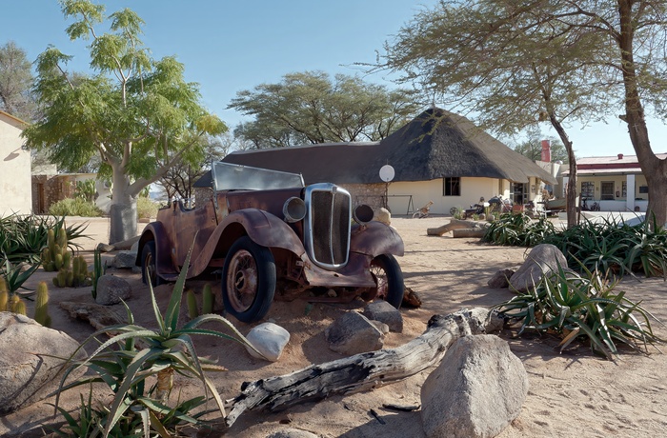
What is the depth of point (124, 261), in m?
8.34
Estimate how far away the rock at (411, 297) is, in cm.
588.3
